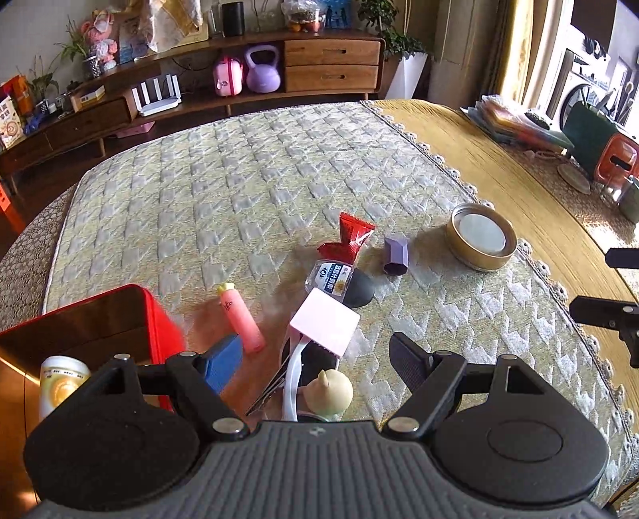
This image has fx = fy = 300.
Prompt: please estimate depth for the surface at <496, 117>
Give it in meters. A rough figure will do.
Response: 0.44 m.

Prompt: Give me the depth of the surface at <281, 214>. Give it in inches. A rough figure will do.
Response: 12 in.

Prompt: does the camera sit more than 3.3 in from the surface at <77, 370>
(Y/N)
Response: Y.

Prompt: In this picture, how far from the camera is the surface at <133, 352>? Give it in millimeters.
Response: 195 mm.

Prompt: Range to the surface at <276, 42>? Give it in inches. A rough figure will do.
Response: 45 in.

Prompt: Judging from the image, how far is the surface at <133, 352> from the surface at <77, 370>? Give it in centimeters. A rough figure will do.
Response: 5 cm.

